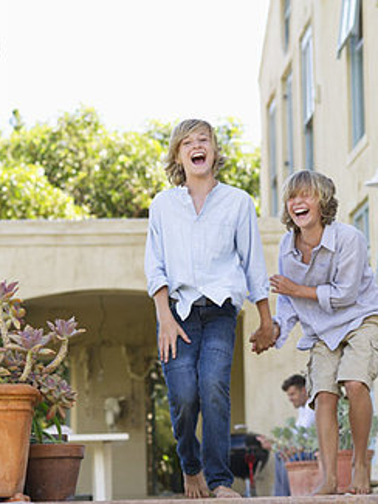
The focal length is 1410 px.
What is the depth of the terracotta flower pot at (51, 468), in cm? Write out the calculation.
Edge pixels: (26, 470), (80, 470)
Actual span ≈ 21.7 cm
Span in the image = 80 - 26 = 54 px
Distance from the camera = focal length × actual span / span in the image = 1410 × 21.7 / 54 = 566.6 cm
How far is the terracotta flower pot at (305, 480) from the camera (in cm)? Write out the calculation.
Edge pixels: (303, 460), (303, 496)
Actual span ≈ 29.8 cm
Span in the image = 496 - 460 = 36 px
Distance from the camera = focal length × actual span / span in the image = 1410 × 29.8 / 36 = 1167.2 cm
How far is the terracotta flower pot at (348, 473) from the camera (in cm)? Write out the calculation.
Edge pixels: (349, 449), (349, 492)
Actual span ≈ 32.5 cm
Span in the image = 492 - 449 = 43 px
Distance from the camera = focal length × actual span / span in the image = 1410 × 32.5 / 43 = 1065.7 cm
